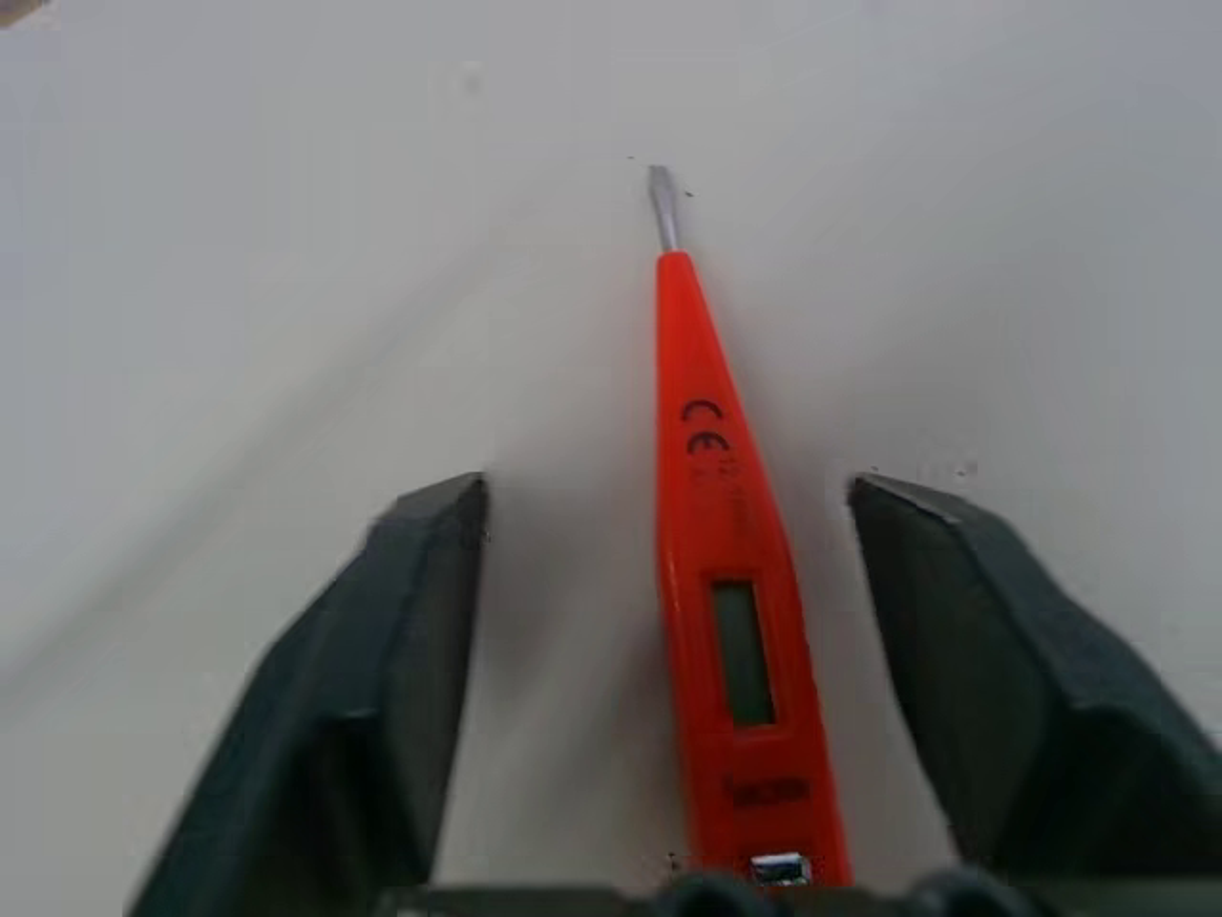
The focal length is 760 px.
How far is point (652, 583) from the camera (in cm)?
10.1
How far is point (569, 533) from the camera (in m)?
0.102
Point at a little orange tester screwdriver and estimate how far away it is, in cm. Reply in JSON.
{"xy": [753, 746], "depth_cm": 8.6}
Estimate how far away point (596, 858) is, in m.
0.090
